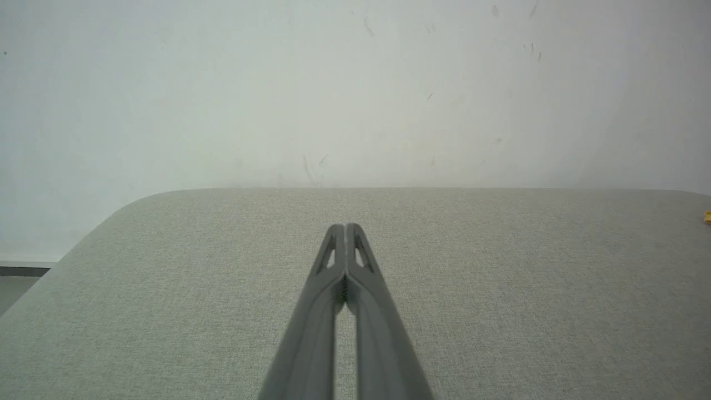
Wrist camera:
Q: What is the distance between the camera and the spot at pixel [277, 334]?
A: about 21.5 centimetres
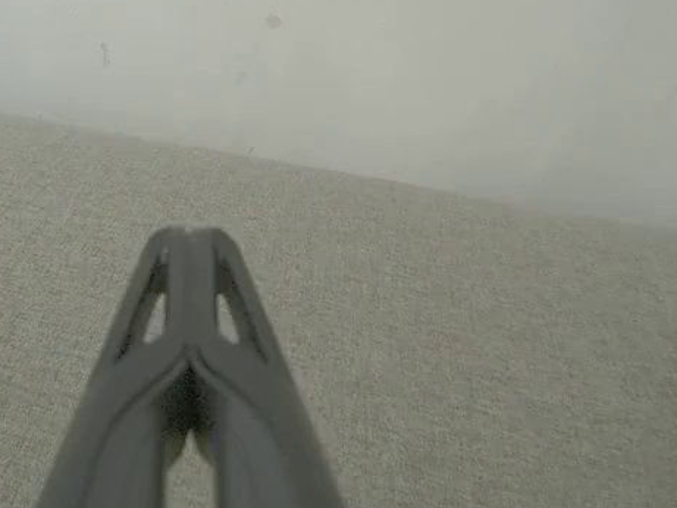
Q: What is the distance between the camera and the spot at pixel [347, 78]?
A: about 52.3 centimetres
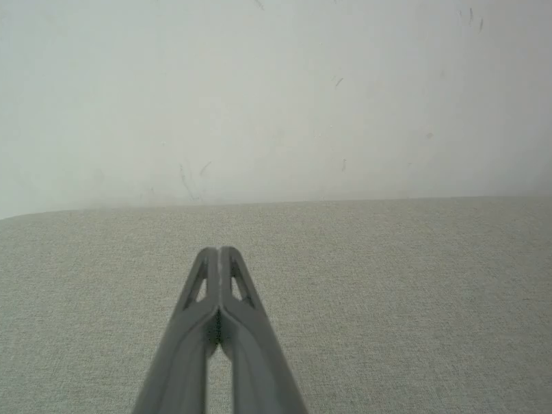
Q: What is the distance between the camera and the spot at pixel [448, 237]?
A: about 37.5 centimetres
